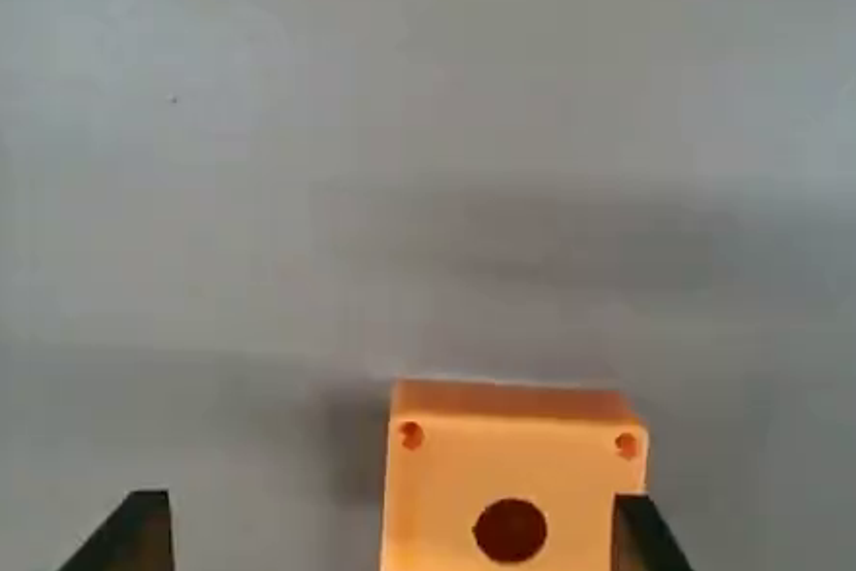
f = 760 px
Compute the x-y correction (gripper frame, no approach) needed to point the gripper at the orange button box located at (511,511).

1.2 in to the right, 1.2 in down

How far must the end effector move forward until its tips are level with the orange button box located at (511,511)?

2.5 in

